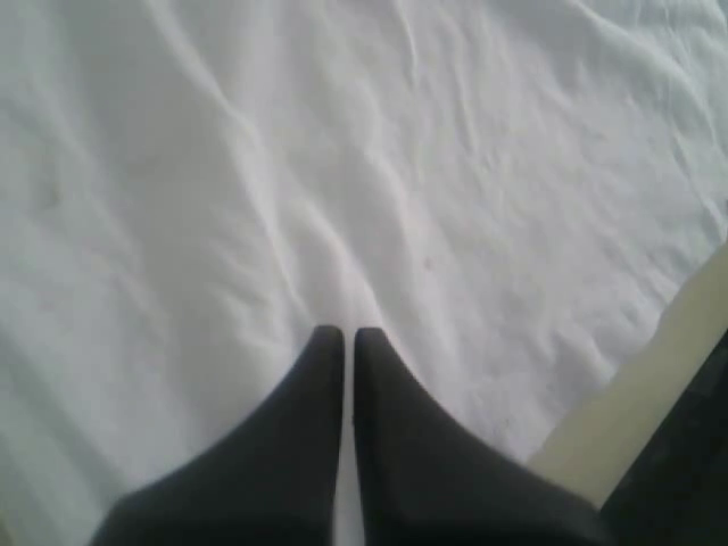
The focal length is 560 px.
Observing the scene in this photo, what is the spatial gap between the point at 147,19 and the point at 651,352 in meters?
0.26

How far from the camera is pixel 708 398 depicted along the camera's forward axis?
31.2 cm

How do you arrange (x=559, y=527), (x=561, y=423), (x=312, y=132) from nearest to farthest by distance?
(x=559, y=527) < (x=312, y=132) < (x=561, y=423)

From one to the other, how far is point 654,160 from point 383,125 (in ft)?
0.52

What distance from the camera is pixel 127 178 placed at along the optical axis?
15.5cm

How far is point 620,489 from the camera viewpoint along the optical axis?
261mm

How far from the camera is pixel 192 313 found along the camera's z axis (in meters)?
0.16

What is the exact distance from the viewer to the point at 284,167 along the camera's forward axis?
0.18 metres

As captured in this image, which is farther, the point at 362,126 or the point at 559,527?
the point at 362,126

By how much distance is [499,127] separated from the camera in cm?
22.9

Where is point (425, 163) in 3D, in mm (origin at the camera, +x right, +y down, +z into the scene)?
(24, -32, 208)

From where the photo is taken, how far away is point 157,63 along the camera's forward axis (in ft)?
0.53

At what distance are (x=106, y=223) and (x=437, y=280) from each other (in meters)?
0.11

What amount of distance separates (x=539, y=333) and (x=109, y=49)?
181mm

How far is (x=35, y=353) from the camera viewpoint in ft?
0.46

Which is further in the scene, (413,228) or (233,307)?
(413,228)

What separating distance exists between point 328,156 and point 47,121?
0.267 ft

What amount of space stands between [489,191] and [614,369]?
3.84 inches

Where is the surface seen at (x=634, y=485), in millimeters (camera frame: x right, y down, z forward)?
(129, 113, 269)

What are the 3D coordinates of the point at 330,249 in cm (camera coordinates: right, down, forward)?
(-1.0, 0.1, 18.4)

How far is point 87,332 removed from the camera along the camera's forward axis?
0.15 m

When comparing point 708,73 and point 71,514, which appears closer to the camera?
point 71,514

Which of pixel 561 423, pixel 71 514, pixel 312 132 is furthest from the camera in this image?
pixel 561 423
